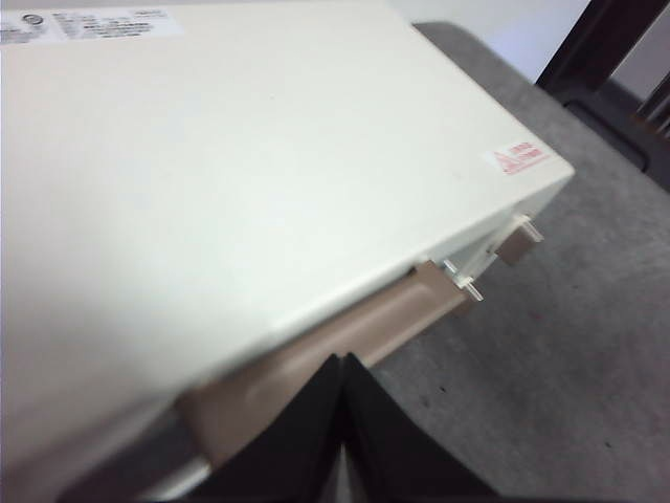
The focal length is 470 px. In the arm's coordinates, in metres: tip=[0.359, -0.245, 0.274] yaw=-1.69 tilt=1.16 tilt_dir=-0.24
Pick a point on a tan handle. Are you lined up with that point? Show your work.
Tan handle: pixel (226, 411)
Going straight down, the gripper lands at: (311, 433)
Offset right in the image ≈ -0.027 m
Offset up in the image ≈ 0.009 m
Image right, in the arm's axes = (cos(yaw), sin(yaw)) = (cos(-1.69), sin(-1.69)) = (-0.119, -0.993)
Image up, in the arm's axes = (-sin(yaw), cos(yaw)) = (0.993, -0.119)
Move = offset right × image right + offset up × image up = -0.027 × (-0.119, -0.993) + 0.009 × (0.993, -0.119) = (0.012, 0.026) m
New position = tip + move = (0.359, -0.245) + (0.012, 0.026) = (0.371, -0.219) m
Length of the move = √(0.012² + 0.026²) = 0.029 m
Lined up (within 0.02 m)? 0.029 ≥ 0.02, so no
